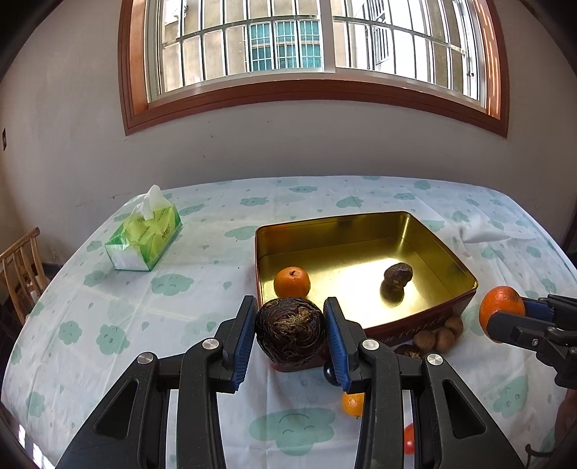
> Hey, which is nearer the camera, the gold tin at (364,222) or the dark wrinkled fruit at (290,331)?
dark wrinkled fruit
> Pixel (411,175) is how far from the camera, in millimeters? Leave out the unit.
677
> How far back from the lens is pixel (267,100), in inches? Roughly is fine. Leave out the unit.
22
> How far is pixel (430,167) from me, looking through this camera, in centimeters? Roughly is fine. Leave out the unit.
65
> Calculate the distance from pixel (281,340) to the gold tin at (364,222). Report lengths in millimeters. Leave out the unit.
261
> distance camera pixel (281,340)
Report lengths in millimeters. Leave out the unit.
99
